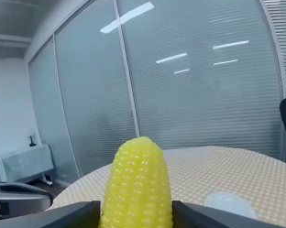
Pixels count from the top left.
Relative to the camera, is the point at x=224, y=170 nearer than the point at x=215, y=46?
(A) Yes
(B) No
Answer: (A)
closer to camera: the point at x=30, y=80 or the point at x=215, y=62?
(A) the point at x=215, y=62
(B) the point at x=30, y=80
Answer: (A)
Depth of the point at x=237, y=112 from the viewer?
(A) 0.818 meters
(B) 0.347 meters
(C) 0.226 meters
(D) 0.533 meters
Answer: (A)
Could you estimate how far the point at x=218, y=63 is from the camera?
(A) 1.810 meters
(B) 0.579 meters
(C) 0.847 meters
(D) 1.238 meters
Answer: (C)
